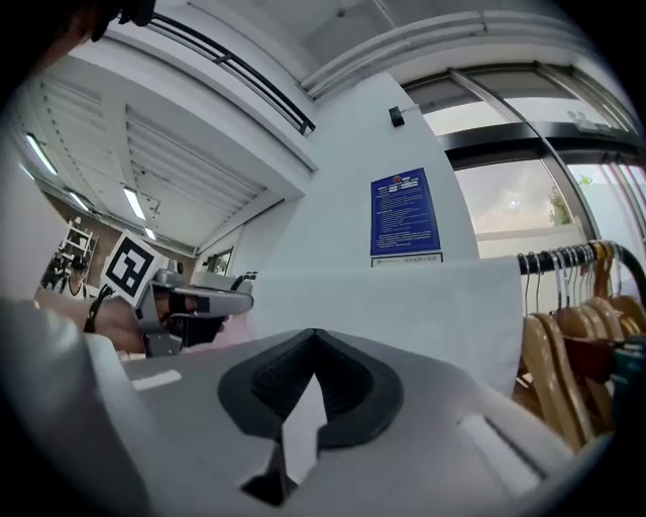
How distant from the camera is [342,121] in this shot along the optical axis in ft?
4.360

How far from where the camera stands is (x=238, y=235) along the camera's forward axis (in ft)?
7.033

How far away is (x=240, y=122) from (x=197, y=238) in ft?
13.669

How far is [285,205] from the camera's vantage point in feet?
4.704

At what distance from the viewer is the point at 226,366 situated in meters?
0.056

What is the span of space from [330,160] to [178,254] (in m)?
6.347

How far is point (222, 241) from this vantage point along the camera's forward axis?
273.5 cm

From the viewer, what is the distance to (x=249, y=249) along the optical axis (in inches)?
65.44

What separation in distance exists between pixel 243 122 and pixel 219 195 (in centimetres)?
128.7

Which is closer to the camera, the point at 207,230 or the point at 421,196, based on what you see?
the point at 421,196

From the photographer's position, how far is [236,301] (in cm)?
17.6

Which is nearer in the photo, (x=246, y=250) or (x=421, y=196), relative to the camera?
(x=421, y=196)

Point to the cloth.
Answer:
[404, 304]

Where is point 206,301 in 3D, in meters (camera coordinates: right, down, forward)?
(-0.132, 0.053, 0.148)

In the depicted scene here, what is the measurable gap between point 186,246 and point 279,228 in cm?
558.2

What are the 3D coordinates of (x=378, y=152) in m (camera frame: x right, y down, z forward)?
(0.378, -0.678, 0.859)

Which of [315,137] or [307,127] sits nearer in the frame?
[315,137]

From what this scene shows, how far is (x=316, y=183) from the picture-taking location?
1207 mm
